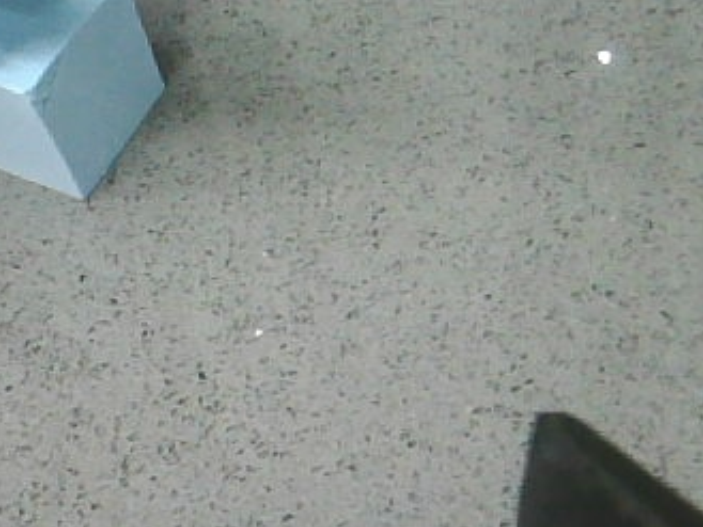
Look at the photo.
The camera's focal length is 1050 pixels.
Please verify whether the lens is less than 200 millimetres from the spot at pixel (526, 265).
Answer:
No
Estimate the camera's range to the spot at pixel (20, 259). (in mm) Reply in plain English.
Answer:
The estimated depth of the spot at pixel (20, 259) from the camera is 370 millimetres.
Estimate how far the spot at pixel (20, 259) lies from the spot at pixel (387, 58) in the physical scene. (in mm) Reply in plain English.
Answer:
The estimated distance from the spot at pixel (20, 259) to the spot at pixel (387, 58) is 158 millimetres.
Along the viewing direction, how far away is the spot at pixel (387, 58) in mm? Reply in plain English.
Answer:
The spot at pixel (387, 58) lies at roughly 405 millimetres from the camera.
What's the range from the camera to the spot at pixel (439, 252) in mm? Reply in plain English.
Answer:
The depth of the spot at pixel (439, 252) is 357 millimetres.
How far away does the spot at pixel (186, 353) sit from the point where this was shot in mm? Reply in plain English.
Answer:
From the lens, the spot at pixel (186, 353) is about 345 millimetres away.
Who is nearer to the camera, the spot at pixel (428, 414) or the spot at pixel (588, 122)? Reply in plain English.
Answer:
Comparing the spot at pixel (428, 414) and the spot at pixel (588, 122), the smaller distance from the camera belongs to the spot at pixel (428, 414).
Between the spot at pixel (439, 252) and the spot at pixel (526, 265), how far is it in mm? Reply in plain English.
Answer:
The direct distance between the spot at pixel (526, 265) and the spot at pixel (439, 252) works out to 28 millimetres.
